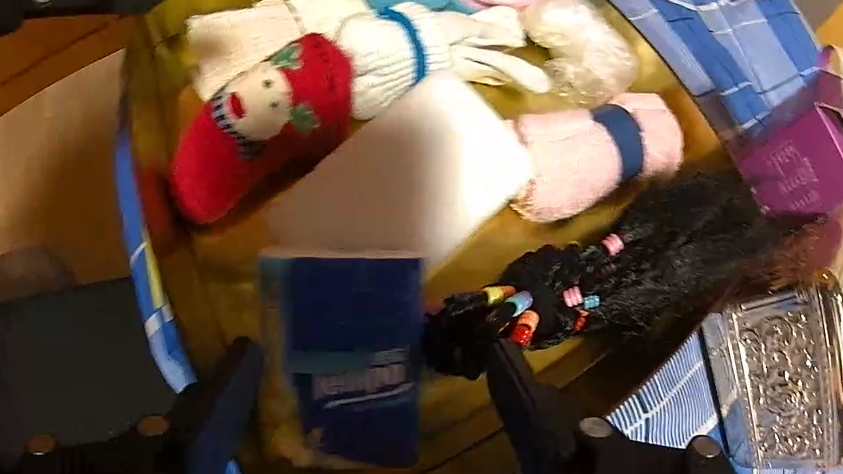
If the photo is flipped horizontally, on which side of the black beaded hairpiece seen at (630, 275) would the blue tissue packet seen at (356, 356) appear: right or left?
right

Scanning the photo from left to right, which object comes up first: the blue tissue packet seen at (356, 356) or the black beaded hairpiece seen at (630, 275)?
the blue tissue packet

With image rows numbered from the top starting at zero, is the row number of the blue tissue packet seen at (356, 356) smaller than that of the black beaded hairpiece seen at (630, 275)?
no

